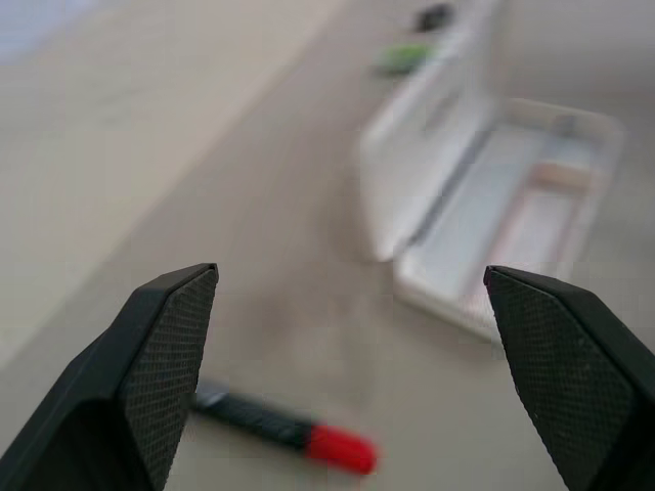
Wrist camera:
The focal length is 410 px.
the marker at (282, 430) camera depth: 20.5 centimetres
pixel (184, 360) depth (from camera): 7.9 centimetres
camera-to-pixel (537, 414) distance: 7.9 centimetres
farther from lens, pixel (361, 355) or pixel (147, 472): Pixel (361, 355)
camera depth of pixel (155, 447): 6.5 centimetres
depth at pixel (182, 354): 7.7 centimetres
